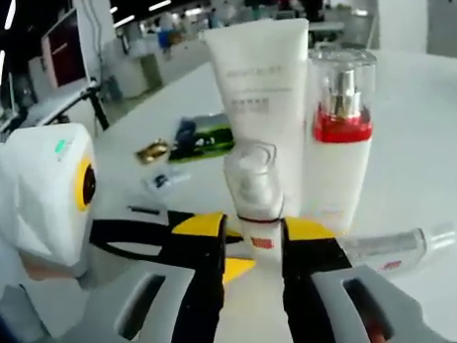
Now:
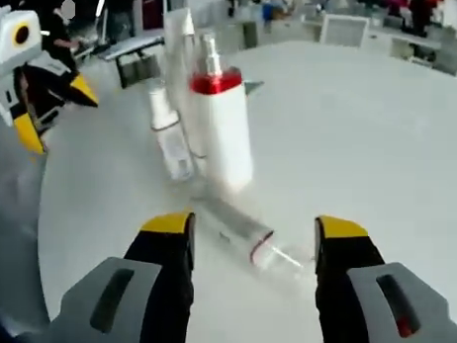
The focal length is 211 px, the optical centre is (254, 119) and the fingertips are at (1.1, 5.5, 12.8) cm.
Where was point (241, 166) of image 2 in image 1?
[354, 207]
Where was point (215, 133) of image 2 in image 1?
[353, 184]
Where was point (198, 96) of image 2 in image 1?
[333, 147]
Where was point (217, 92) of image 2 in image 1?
[363, 138]
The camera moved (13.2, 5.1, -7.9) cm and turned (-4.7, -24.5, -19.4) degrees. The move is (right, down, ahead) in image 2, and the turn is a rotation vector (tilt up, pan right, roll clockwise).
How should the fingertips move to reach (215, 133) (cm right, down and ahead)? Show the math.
Same point in image 1: (353, 184)
Lens distortion: noticeable, but triangulation still works here
Corrected for the turn = (353, 184) rotated by (4.7, 24.5, 19.4) degrees = (453, 240)
Shift in x = 453 - 215 = 238 px
Pixels from centre = 453 - 254 = 199 px
Depth = (focal length · move right - pixels from centre · move ahead) / shift = (211 · 13.2 - 199 · (-7.9)) / 238 = (2785.2 - (-1572.1)) / 238 = 4357.3 / 238 = 18.3 cm
Right of the camera = (x - centre x) · depth / focal length = (215 - 254) · 18.3 / 211 = -3.4 cm
Down from the camera = (y - centre y) · depth / focal length = (133 - 119) · 18.3 / 211 = 1.2 cm
From the fingertips = (right, down, depth) - fingertips = (-3.4, 1.2, 18.3) - (1.1, 5.5, 12.8) = (-4.5, -4.3, 5.5) cm
Between the fingers? no
